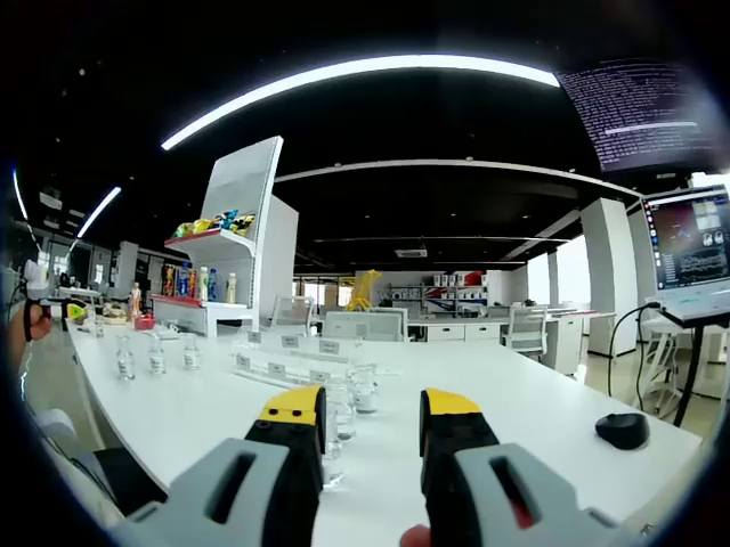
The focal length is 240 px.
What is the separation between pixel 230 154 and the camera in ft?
5.000

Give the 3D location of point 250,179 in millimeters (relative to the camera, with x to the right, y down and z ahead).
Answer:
(-841, -646, 1396)

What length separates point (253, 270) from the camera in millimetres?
1275

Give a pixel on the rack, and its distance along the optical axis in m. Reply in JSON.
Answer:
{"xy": [300, 347], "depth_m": 0.540}

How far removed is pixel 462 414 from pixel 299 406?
0.062 metres

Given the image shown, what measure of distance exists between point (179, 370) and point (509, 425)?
715 millimetres

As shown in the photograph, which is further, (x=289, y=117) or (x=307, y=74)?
(x=289, y=117)

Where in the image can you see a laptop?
(689, 244)

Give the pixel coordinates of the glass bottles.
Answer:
(343, 410)

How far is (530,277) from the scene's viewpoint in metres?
5.194

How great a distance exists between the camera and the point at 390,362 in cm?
77.0

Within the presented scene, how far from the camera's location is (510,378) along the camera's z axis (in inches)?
20.02

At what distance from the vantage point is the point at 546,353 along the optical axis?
2234 millimetres

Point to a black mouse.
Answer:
(624, 430)

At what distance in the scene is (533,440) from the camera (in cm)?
21.8

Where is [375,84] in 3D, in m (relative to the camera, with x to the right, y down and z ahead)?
(0.020, -1.844, 1.810)

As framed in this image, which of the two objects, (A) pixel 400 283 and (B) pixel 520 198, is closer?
(B) pixel 520 198

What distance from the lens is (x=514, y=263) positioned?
5.377 m

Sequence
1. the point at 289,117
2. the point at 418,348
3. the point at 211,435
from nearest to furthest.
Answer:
1. the point at 211,435
2. the point at 418,348
3. the point at 289,117

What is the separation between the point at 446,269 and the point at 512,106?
4.268 metres

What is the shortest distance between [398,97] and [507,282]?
198.59 inches
